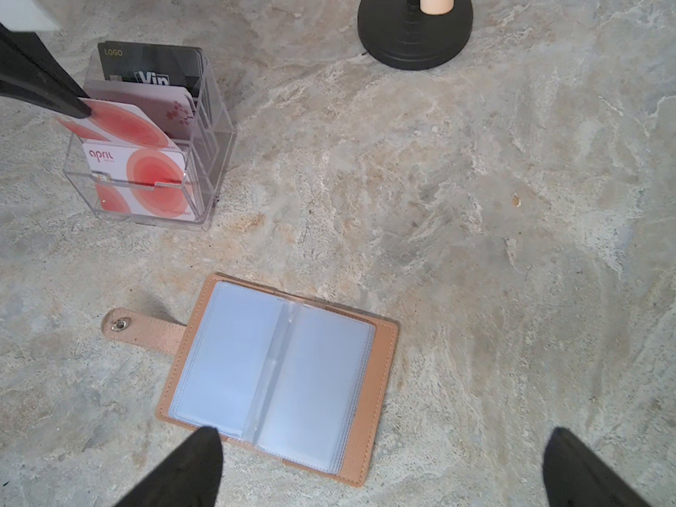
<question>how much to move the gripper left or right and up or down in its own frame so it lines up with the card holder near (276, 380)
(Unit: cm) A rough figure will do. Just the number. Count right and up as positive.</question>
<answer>(-8, -13)</answer>
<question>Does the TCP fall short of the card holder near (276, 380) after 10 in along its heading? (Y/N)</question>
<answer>N.</answer>
